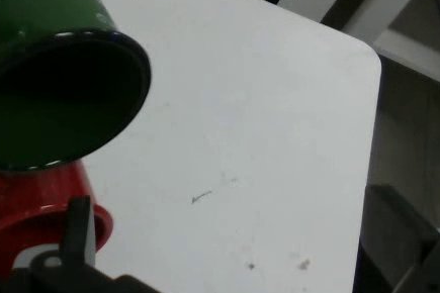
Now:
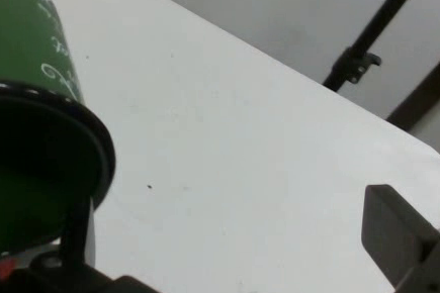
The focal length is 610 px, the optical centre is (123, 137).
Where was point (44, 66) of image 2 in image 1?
[98, 15]
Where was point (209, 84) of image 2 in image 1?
[171, 13]
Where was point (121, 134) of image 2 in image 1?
hidden
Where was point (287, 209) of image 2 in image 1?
[252, 111]
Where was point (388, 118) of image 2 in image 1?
[323, 20]
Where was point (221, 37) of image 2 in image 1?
out of view
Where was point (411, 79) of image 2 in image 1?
out of view
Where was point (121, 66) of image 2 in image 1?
hidden
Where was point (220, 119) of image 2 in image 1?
[185, 43]
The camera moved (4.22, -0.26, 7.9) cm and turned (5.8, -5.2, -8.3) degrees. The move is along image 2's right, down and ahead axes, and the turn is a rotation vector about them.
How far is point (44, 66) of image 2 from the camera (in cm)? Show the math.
Match in image 1: (98, 15)
Lens distortion: small
With the camera's turn undone = (98, 15) rotated by (-5.8, 5.2, 8.3) degrees = (166, 80)
Shift in x = 166 - 44 = 122 px
Pixels from centre = 166 - 123 = 43 px
Depth = (focal length * move right - pixels from centre * move ahead) / shift = (610 * 4.22 - 43 * 7.9) / 122 = (2574.2 - 339.7) / 122 = 2234.5 / 122 = 18.3 cm
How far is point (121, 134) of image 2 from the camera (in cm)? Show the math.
Match in image 1: hidden, so can't triangulate
Depth by eye ≈ 50.7 cm
